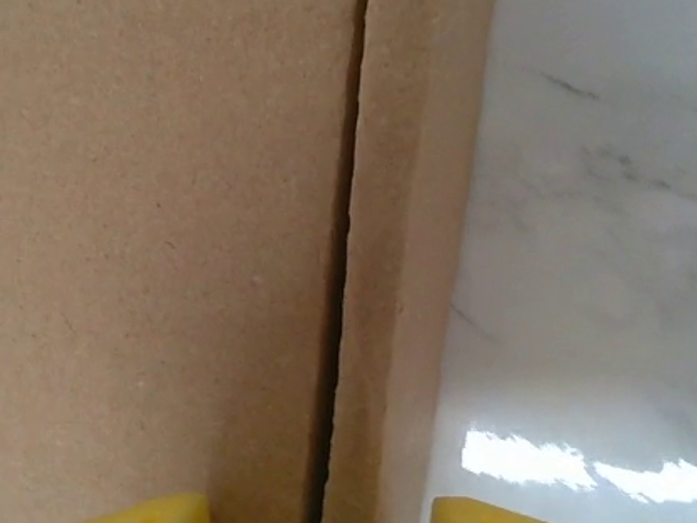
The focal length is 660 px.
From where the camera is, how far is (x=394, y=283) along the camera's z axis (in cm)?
9.3

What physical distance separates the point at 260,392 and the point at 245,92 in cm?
4.6

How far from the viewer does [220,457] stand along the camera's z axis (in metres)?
0.105

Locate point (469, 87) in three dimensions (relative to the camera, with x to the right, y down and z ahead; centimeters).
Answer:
(2.0, -2.9, 11.0)

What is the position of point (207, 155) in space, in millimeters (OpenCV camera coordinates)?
(-22, -16, 100)

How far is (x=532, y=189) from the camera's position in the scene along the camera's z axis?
0.389ft

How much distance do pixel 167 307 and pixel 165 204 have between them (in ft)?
0.056

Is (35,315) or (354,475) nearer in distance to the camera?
(354,475)

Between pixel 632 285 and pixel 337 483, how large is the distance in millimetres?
61

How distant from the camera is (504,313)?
0.406ft

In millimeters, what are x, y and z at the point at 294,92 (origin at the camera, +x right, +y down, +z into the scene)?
(-8, -24, 94)

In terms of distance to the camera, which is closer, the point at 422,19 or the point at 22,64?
the point at 422,19

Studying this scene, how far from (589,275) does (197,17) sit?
0.079 m

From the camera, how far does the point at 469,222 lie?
0.123 m

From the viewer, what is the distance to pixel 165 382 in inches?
4.29

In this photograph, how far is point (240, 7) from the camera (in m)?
0.095

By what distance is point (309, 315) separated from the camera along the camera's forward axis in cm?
9.7

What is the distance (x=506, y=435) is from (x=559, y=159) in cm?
5.3

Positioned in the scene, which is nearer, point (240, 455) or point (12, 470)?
point (240, 455)

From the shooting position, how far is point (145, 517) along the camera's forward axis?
79 mm
